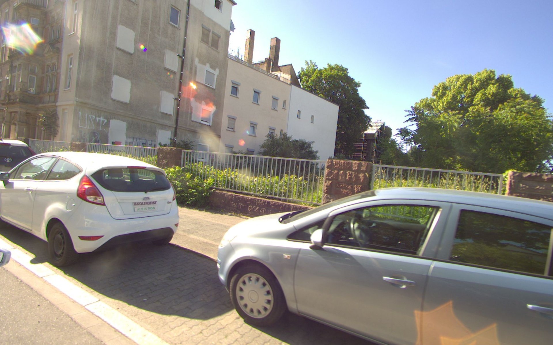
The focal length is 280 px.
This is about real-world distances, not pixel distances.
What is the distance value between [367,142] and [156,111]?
41905 mm

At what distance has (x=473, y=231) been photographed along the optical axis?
2.02m

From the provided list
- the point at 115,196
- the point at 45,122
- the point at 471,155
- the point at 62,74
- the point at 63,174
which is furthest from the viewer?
the point at 45,122

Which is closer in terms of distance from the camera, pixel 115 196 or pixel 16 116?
pixel 115 196

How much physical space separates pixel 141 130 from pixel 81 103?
4.49 meters

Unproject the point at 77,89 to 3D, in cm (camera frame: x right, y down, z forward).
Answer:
(-1342, -584, 1907)

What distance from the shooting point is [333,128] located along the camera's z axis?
4472 cm

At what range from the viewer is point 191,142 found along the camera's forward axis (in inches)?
1071

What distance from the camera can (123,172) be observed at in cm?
401

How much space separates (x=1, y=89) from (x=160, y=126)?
18.9 m

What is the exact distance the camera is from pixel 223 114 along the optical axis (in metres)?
30.2

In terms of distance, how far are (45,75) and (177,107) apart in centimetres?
996

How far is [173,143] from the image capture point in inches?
977

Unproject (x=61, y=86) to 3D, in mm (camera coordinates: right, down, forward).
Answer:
(-15472, -6481, 20347)

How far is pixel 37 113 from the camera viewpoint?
22682 mm

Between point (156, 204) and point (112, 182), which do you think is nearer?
point (112, 182)

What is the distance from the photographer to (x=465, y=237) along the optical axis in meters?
2.09

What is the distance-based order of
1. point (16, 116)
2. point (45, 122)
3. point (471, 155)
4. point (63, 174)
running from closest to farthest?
point (63, 174) → point (471, 155) → point (45, 122) → point (16, 116)

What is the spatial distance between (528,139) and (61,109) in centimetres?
2689

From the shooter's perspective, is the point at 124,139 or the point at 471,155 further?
the point at 124,139

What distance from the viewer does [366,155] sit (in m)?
55.3

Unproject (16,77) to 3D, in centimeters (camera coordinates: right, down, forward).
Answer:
(-2104, -801, 2291)

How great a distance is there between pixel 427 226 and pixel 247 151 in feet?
100
